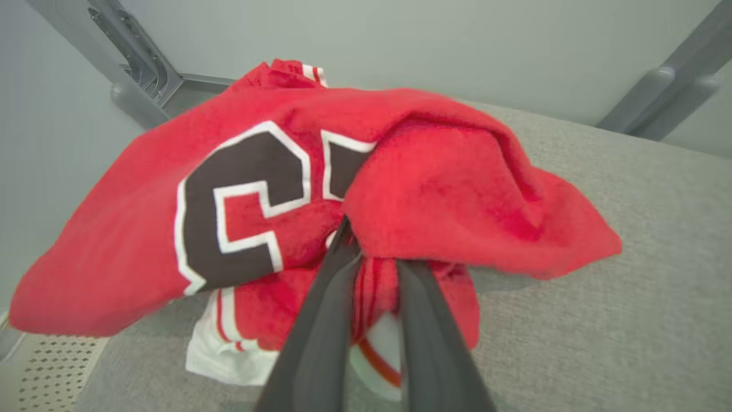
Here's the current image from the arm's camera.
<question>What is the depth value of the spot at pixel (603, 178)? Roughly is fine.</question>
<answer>18 centimeters.</answer>
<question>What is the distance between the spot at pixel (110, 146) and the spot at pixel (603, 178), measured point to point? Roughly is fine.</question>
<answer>63 centimeters.</answer>
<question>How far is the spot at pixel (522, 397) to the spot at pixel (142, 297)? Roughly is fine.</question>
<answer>17 centimeters.</answer>
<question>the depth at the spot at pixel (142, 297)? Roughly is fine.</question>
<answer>11 centimeters.</answer>
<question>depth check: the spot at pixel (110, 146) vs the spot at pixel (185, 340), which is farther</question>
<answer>The spot at pixel (110, 146).</answer>
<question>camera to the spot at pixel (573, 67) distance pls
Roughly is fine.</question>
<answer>41 centimeters.</answer>
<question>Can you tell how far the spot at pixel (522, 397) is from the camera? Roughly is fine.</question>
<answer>12 centimeters.</answer>
